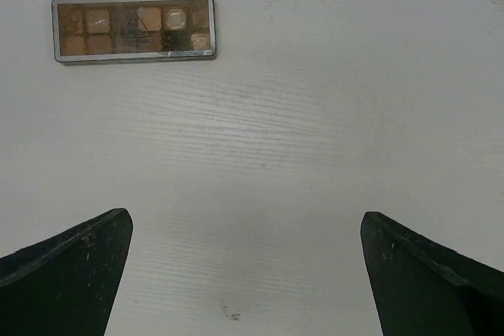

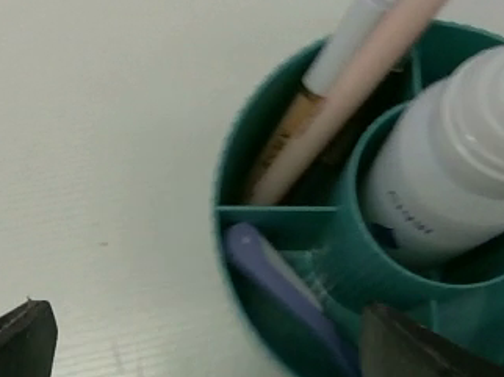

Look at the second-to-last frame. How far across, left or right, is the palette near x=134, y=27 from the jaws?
9.6 cm to the left.
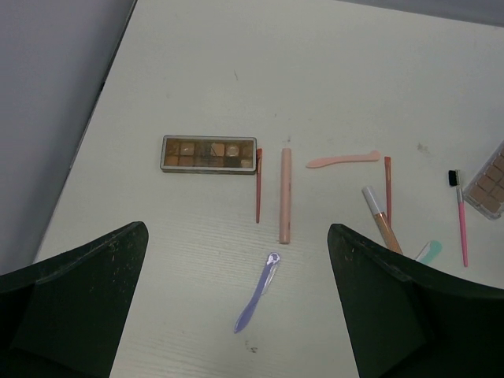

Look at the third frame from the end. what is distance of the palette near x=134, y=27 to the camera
31.1 cm.
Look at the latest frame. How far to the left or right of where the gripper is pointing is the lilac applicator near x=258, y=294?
1.6 cm to the right.
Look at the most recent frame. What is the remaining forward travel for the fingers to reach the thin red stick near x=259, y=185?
19.0 cm.
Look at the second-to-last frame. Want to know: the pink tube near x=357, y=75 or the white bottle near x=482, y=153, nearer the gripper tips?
The white bottle.
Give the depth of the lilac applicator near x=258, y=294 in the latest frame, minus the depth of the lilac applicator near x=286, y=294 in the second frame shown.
14.3 cm.
